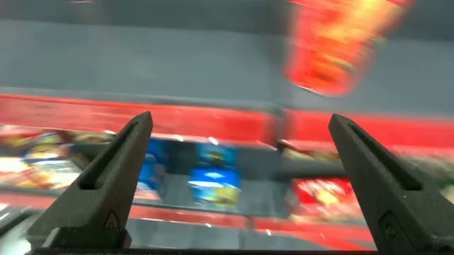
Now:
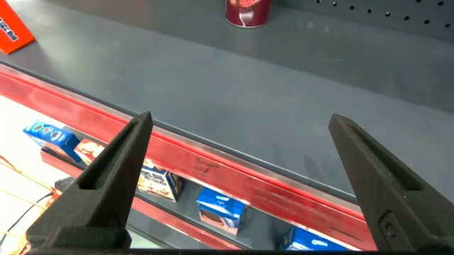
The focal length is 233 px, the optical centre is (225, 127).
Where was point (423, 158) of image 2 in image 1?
[230, 64]
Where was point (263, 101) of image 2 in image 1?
[101, 53]
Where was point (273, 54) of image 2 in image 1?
[115, 18]
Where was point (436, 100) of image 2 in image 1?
[247, 25]
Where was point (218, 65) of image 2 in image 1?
[62, 35]
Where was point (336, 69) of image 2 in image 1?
[169, 19]
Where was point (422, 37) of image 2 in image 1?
out of view
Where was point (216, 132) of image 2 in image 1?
[54, 83]
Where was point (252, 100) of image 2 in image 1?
[91, 55]
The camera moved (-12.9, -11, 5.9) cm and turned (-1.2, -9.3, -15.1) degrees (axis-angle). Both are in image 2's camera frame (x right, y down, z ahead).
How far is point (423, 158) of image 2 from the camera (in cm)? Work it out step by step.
In image 1: (230, 64)
Lens distortion: small
Without the rotation = (230, 64) rotated by (1.2, 9.3, 15.1) degrees = (286, 66)
Parallax in x = 286 - 423 = -137 px
Pixels from centre = 286 - 225 = 61 px
Depth = (focal length * move right - pixels from centre * move ahead) / parallax = (233 * (-12.9) - 61 * 5.9) / (-137) = (-3005.7 - 359.9) / (-137) = -3365.6 / (-137) = 24.6 cm
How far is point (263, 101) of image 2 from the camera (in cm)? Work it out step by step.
In image 1: (101, 53)
Lens distortion: small
Without the rotation = (101, 53) rotated by (1.2, 9.3, 15.1) degrees = (167, 29)
Parallax in x = 167 - 263 = -96 px
Pixels from centre = 167 - 225 = -58 px
Depth = (focal length * move right - pixels from centre * move ahead) / parallax = (233 * (-12.9) - (-58) * 5.9) / (-96) = (-3005.7 - (-342.2)) / (-96) = -2663.5 / (-96) = 27.7 cm
